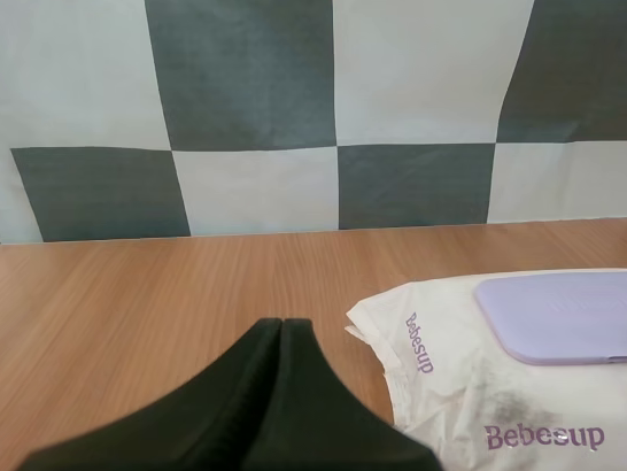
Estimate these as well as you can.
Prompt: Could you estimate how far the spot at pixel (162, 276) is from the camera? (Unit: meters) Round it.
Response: I'd say 0.40 m.

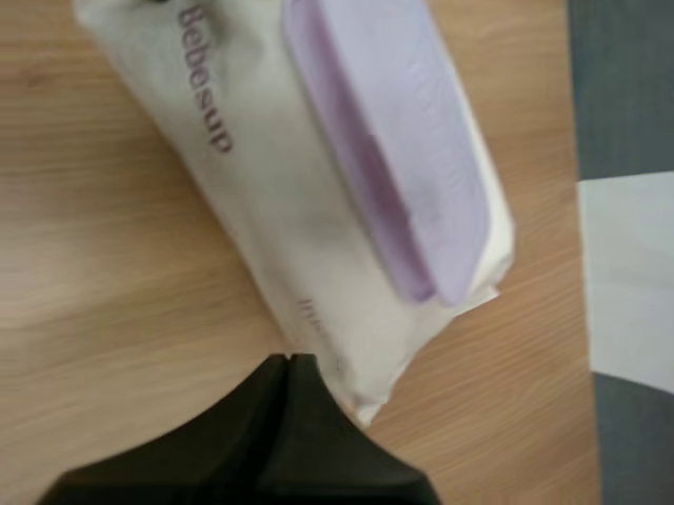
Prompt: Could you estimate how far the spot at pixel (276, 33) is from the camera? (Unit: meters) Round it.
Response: I'd say 0.12 m.

